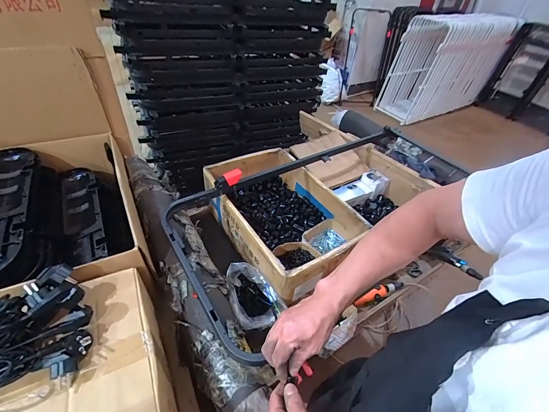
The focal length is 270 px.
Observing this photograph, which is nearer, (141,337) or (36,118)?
(141,337)

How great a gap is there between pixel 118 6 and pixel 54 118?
2.136 feet

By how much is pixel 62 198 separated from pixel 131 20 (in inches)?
34.34

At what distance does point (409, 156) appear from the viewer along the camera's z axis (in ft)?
3.688

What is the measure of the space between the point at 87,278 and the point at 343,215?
71.2cm

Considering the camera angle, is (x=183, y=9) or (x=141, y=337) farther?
(x=183, y=9)

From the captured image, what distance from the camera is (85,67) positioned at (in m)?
0.769

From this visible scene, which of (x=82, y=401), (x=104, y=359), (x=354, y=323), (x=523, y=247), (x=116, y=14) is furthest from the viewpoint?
(x=116, y=14)

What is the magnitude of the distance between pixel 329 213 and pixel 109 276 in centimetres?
68.3

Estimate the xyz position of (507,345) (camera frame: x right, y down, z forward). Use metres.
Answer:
(0.203, 0.121, 0.238)

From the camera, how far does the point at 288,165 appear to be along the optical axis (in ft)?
3.104

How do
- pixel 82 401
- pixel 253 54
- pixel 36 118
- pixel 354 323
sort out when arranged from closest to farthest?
1. pixel 82 401
2. pixel 354 323
3. pixel 36 118
4. pixel 253 54

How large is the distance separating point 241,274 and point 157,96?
1.037 metres

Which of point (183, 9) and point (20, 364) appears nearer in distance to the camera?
point (20, 364)

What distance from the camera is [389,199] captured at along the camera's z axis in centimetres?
112.0

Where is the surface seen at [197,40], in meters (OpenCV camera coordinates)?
(-0.356, -0.767, 1.271)

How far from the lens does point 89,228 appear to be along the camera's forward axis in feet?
2.381

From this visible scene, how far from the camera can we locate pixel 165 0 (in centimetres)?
121.6

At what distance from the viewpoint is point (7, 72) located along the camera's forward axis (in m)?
0.717

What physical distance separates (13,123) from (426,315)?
192.2 centimetres

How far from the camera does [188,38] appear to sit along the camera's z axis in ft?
4.148

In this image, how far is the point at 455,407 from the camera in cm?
26.6

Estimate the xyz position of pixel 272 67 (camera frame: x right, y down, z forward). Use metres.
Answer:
(-0.009, -0.745, 1.474)
